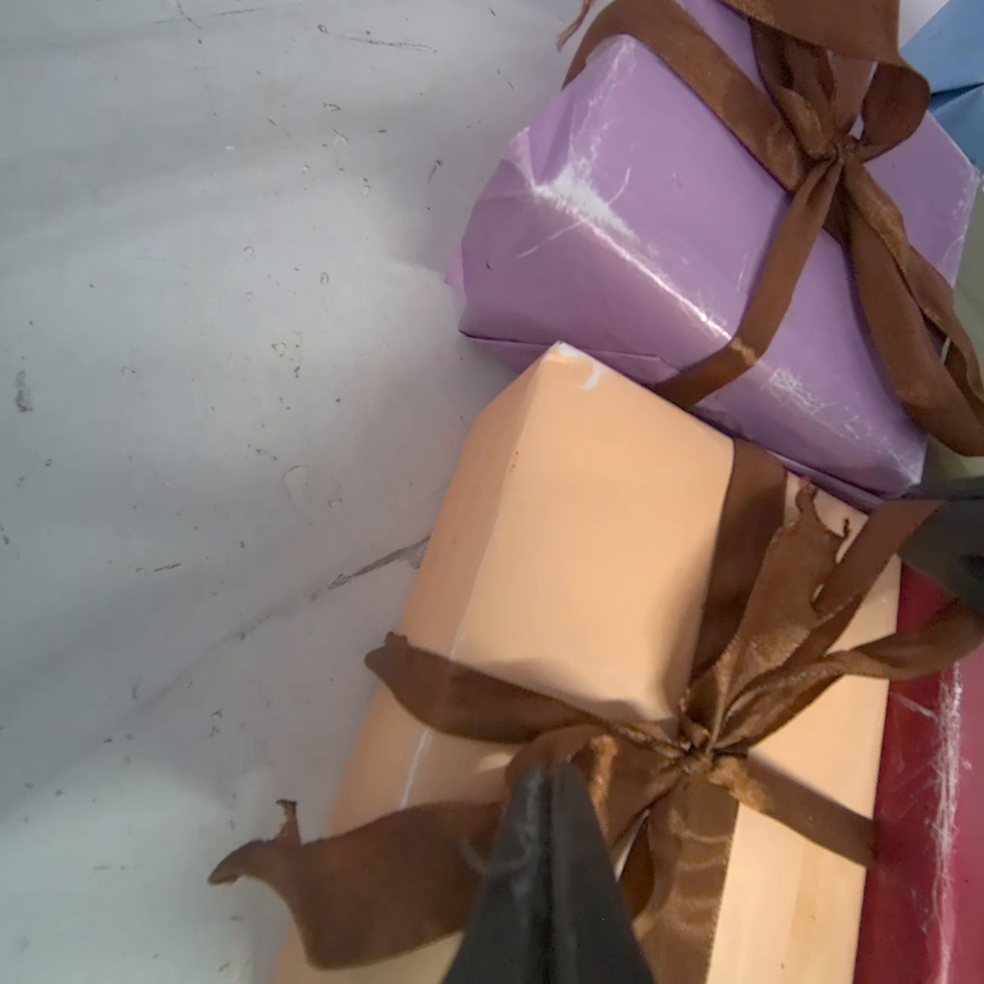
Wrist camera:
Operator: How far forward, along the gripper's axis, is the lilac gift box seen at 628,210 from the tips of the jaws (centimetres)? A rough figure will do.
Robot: Approximately 8 centimetres
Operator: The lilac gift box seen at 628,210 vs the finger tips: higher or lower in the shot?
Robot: Higher
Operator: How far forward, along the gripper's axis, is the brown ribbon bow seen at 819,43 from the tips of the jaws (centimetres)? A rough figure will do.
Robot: Approximately 12 centimetres
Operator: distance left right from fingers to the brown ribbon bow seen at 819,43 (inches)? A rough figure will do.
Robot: Right: 3 inches
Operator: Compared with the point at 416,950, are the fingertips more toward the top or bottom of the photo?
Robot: Top
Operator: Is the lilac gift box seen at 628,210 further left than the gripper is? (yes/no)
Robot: No
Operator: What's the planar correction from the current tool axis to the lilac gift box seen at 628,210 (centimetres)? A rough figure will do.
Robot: Right: 2 centimetres, up: 8 centimetres
